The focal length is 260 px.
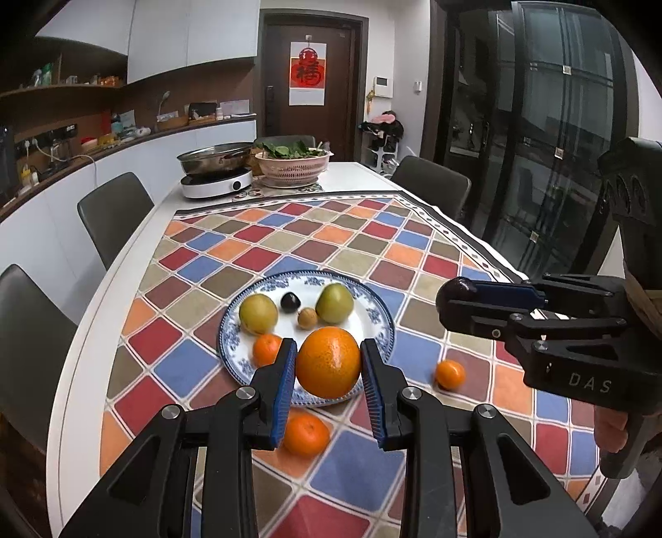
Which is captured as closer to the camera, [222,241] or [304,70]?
[222,241]

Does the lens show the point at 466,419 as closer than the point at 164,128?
Yes

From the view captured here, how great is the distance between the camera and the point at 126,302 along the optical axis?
333 millimetres

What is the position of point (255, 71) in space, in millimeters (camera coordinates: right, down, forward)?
(-586, -1701, 1477)

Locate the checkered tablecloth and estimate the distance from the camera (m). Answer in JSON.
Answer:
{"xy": [290, 239], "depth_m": 0.501}

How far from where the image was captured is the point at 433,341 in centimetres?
30.6

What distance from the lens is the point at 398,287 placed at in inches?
15.42

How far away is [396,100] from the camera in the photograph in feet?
6.006

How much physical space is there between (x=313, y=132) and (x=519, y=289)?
2.460m

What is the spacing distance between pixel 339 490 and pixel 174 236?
1.907 ft

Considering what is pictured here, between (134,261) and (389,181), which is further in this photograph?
(389,181)

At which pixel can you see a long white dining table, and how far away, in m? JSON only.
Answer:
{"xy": [139, 234], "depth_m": 0.534}

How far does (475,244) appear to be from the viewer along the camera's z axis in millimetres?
537

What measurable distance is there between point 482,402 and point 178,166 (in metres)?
2.095

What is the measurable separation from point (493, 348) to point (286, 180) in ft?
2.315

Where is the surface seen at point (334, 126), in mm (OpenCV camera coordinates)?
(57, -1498, 2129)

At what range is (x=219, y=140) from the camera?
1.538m

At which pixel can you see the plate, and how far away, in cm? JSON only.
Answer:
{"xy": [382, 314], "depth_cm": 32.6}

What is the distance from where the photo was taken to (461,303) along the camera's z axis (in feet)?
0.422

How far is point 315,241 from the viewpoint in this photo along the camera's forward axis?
1.631 feet
